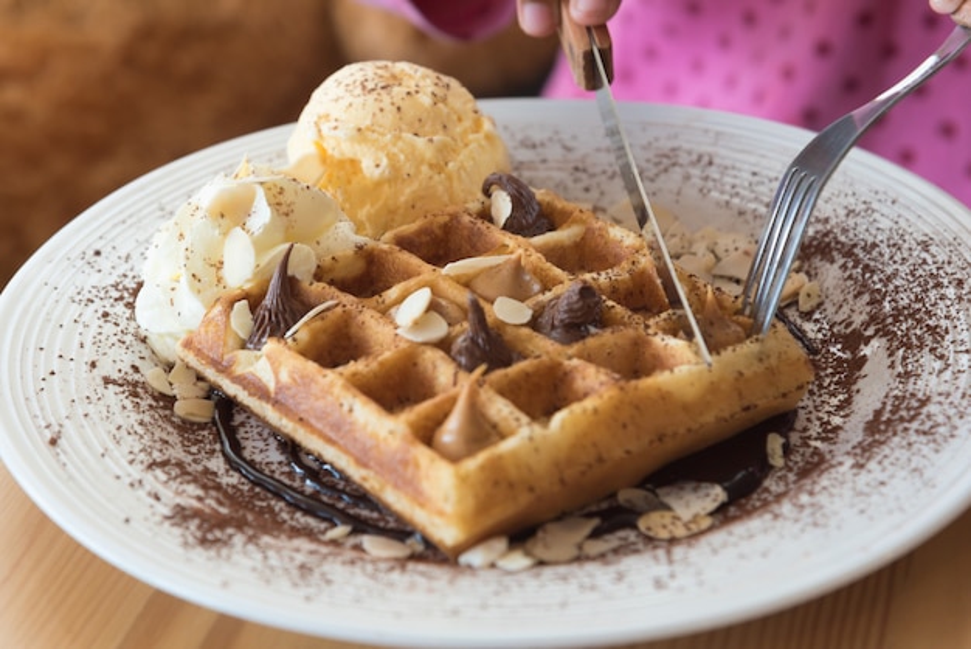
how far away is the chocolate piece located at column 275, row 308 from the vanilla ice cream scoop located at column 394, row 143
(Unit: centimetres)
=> About 6.7 centimetres.
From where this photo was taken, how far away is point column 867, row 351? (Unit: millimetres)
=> Close to 447 millimetres.
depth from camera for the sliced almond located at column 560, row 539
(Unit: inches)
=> Roughly 14.9 inches from the viewpoint.
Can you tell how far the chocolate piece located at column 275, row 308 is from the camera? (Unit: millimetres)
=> Maybe 426 millimetres.
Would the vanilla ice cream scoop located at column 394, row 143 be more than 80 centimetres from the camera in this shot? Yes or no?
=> no
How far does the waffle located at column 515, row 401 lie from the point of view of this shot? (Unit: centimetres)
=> 39.9 centimetres or so.
